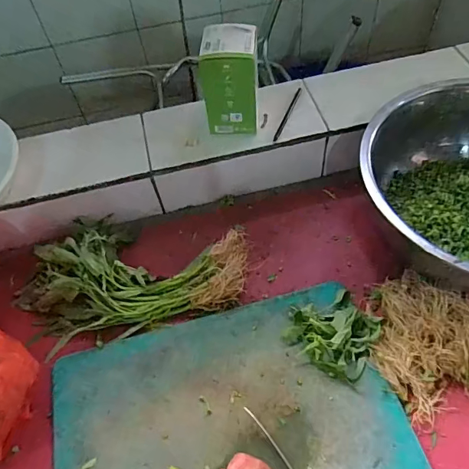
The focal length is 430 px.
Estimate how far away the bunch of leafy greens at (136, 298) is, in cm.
68.2
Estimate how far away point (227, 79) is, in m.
0.65
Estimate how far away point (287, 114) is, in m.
0.74
